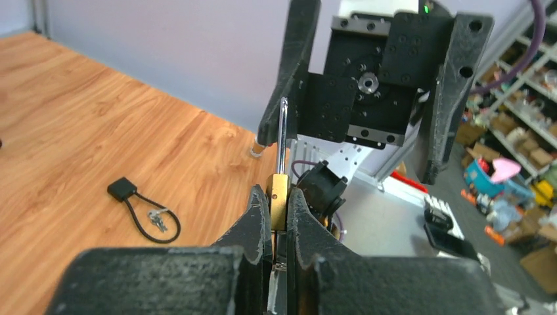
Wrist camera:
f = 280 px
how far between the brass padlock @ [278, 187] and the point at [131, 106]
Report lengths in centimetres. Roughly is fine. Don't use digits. Sixty-three centimetres.
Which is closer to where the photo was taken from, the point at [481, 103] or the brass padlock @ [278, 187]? The brass padlock @ [278, 187].
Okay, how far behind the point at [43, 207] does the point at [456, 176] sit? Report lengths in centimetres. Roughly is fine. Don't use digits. Three hundred five centimetres.
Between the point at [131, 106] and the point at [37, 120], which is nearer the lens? The point at [37, 120].
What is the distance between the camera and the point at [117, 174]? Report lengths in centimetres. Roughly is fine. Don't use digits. Fifty centimetres.
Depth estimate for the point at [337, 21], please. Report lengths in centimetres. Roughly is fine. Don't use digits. Twenty-two centimetres.
